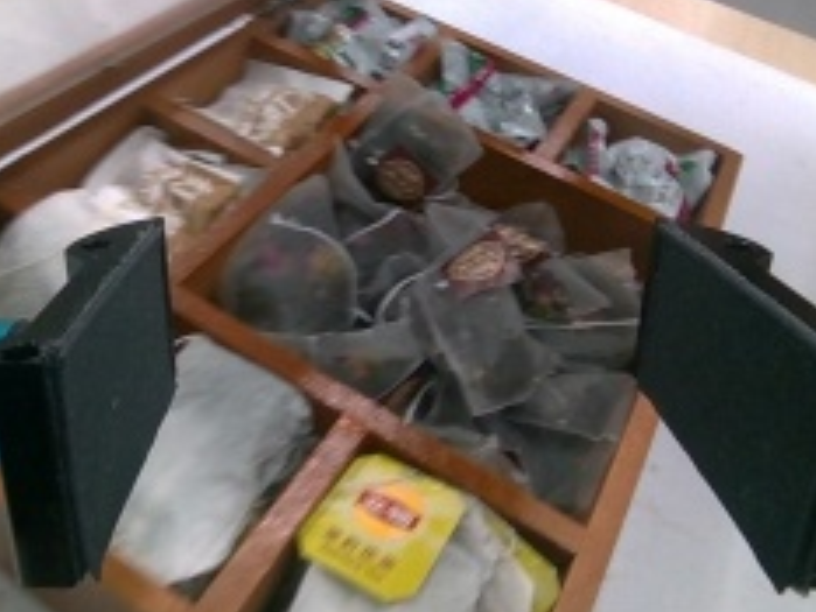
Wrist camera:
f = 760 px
Q: How wide is the yellow sachet where the fingers would close on it, in inches?
A: approximately 1 inch
Q: Seen from the camera, which is farther off, the tea bags or the yellow sachet?
A: the tea bags
